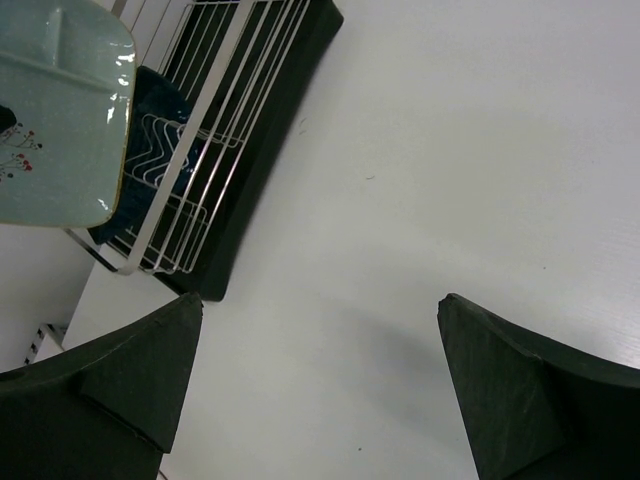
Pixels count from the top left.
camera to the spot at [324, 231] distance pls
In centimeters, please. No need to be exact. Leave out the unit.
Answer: 44
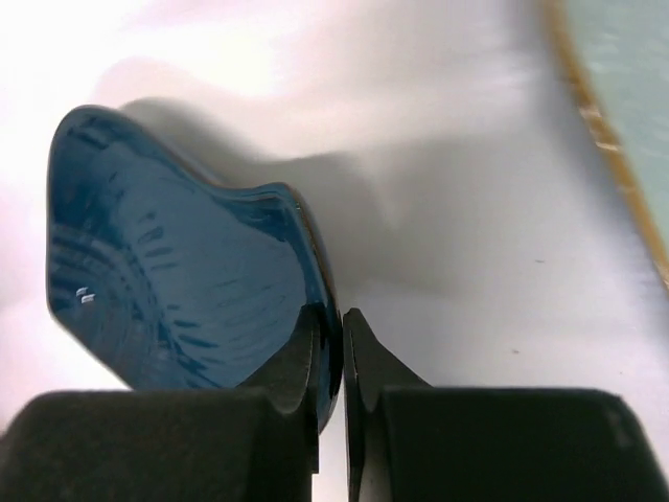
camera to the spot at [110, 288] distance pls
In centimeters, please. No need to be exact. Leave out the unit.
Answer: 20
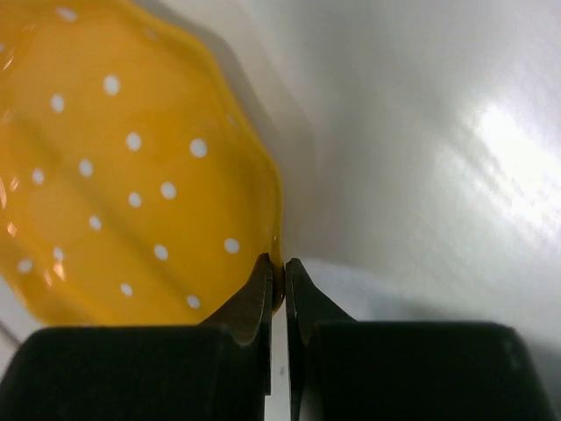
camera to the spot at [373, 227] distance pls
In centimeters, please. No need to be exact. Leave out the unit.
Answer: 14
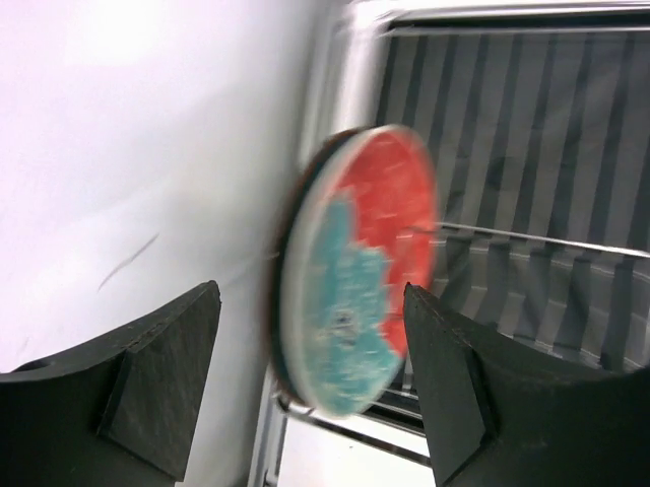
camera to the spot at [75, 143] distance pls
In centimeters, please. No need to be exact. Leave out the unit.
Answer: 31
